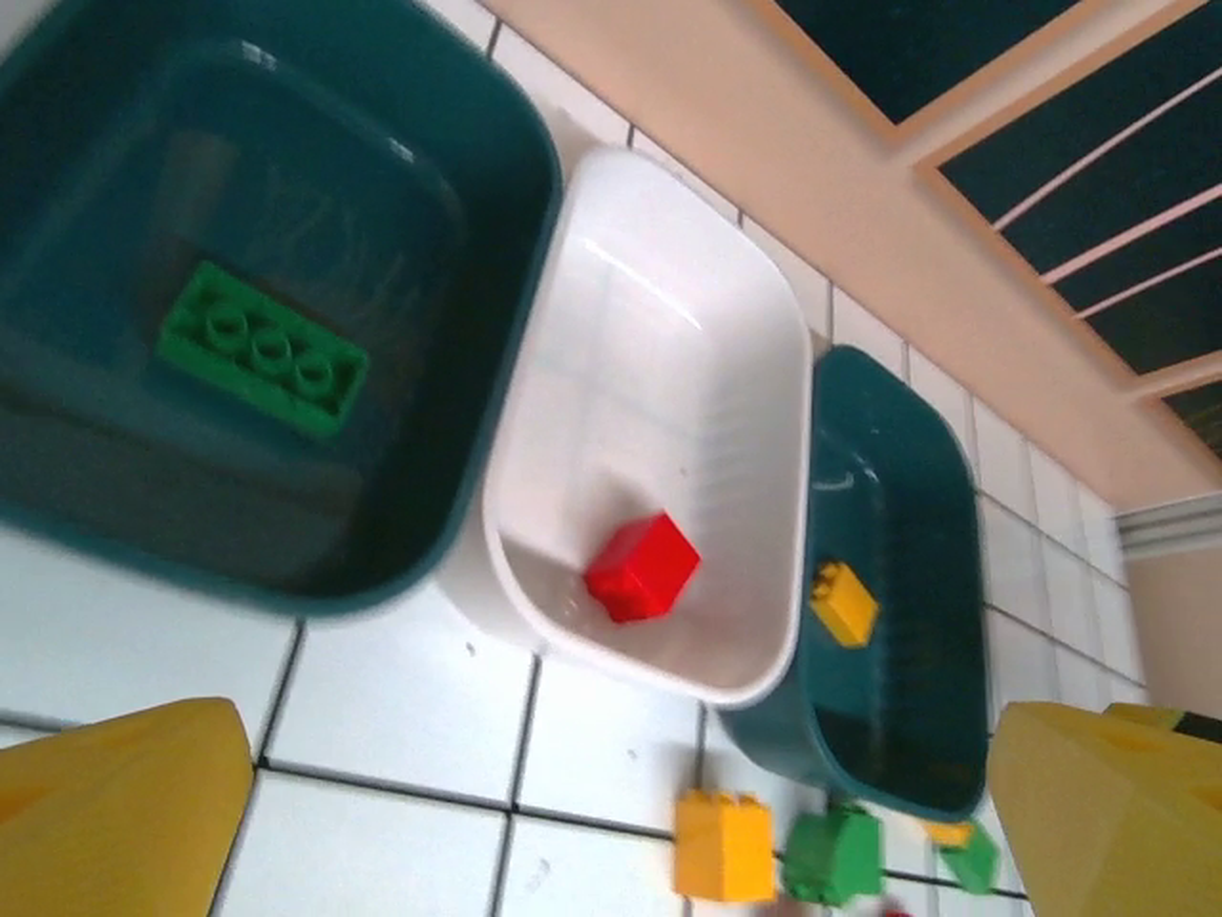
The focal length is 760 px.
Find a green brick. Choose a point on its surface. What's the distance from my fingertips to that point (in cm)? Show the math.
Where the fingertips would meet: pixel (618, 738), depth ≈ 9.4 cm
Green brick: pixel (260, 348), depth ≈ 26.7 cm
Ahead = object depth - fingertip depth = 26.7 - 9.4 = 17.3 cm
Right of the fingertips ≈ -12.5 cm
Down from the fingertips ≈ -7.5 cm
Total distance = √(ahead² + right² + down²) = √(17.3² + (-12.5)² + (-7.5)²) = 22.6 cm
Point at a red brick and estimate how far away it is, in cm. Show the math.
Location: (642, 568)
Edges: (605, 608), (681, 532)
Size in pixels = √((681 - 605)² + (608 - 532)²) = 107 px
True size ≈ 4.9 cm
Distance from the camera = focal length × true size / size in pixels = 760 × 4.9 / 107 = 34.8 cm
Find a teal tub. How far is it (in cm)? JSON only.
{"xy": [411, 134], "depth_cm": 34.2}
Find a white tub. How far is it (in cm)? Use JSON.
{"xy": [659, 306], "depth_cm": 43.3}
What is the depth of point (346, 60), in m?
0.315
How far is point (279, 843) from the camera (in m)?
0.245
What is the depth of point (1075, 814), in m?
0.078
